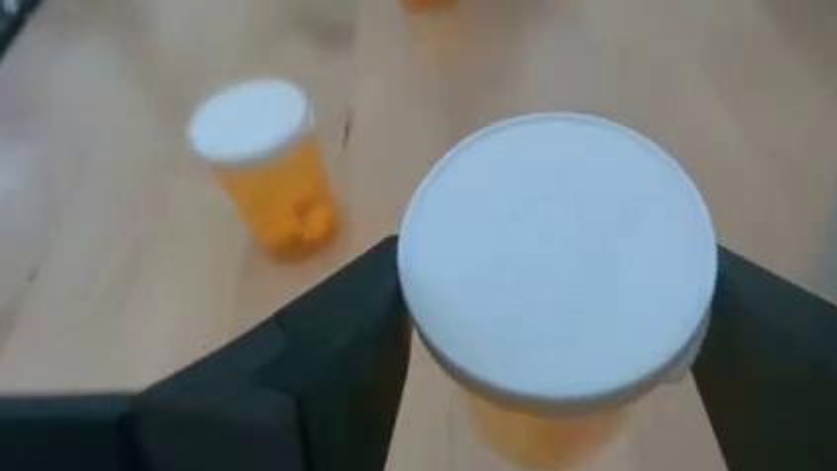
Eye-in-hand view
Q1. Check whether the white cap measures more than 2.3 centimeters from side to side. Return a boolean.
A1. true

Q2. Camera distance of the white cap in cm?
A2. It's about 9.3 centimeters away.

